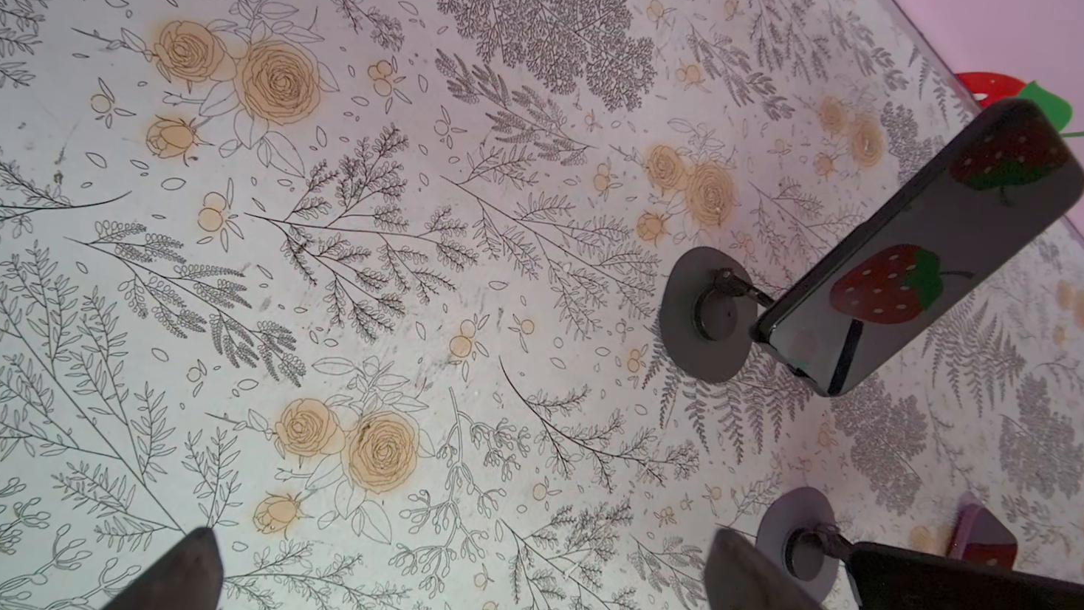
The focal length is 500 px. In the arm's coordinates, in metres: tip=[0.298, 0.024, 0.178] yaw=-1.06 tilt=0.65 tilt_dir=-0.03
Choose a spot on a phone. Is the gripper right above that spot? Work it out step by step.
Phone: pixel (1006, 178)
Spot straight below the gripper: (352, 399)
Gap right in the image ~ 0.273 m
Gap up in the image ~ 0.097 m
Image right, in the arm's axes = (cos(yaw), sin(yaw)) = (cos(-1.06), sin(-1.06)) = (0.489, -0.872)
Image up, in the arm's axes = (-sin(yaw), cos(yaw)) = (0.872, 0.489)
Move = gap right * image right + gap up * image up = 0.273 * (0.489, -0.872) + 0.097 * (0.872, 0.489) = (0.218, -0.191) m
Goal = tip + move = (0.298, 0.024) + (0.218, -0.191) = (0.516, -0.167) m
Length of the move = sqrt(0.218**2 + (-0.191)**2) = 0.290 m
Lined up (within 0.02 m)? 0.290 >= 0.02, so no
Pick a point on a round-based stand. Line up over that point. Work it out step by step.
Round-based stand: pixel (705, 319)
Spot straight below the gripper: (352, 399)
Gap right in the image ~ 0.220 m
Gap up in the image ~ 0.035 m
Image right, in the arm's axes = (cos(yaw), sin(yaw)) = (cos(-1.06), sin(-1.06)) = (0.489, -0.872)
Image up, in the arm's axes = (-sin(yaw), cos(yaw)) = (0.872, 0.489)
Move = gap right * image right + gap up * image up = 0.220 * (0.489, -0.872) + 0.035 * (0.872, 0.489) = (0.138, -0.175) m
Goal = tip + move = (0.298, 0.024) + (0.138, -0.175) = (0.436, -0.151) m
Length of the move = sqrt(0.138**2 + (-0.175)**2) = 0.223 m
Lined up to begin with (within 0.02 m)? 0.223 >= 0.02, so no
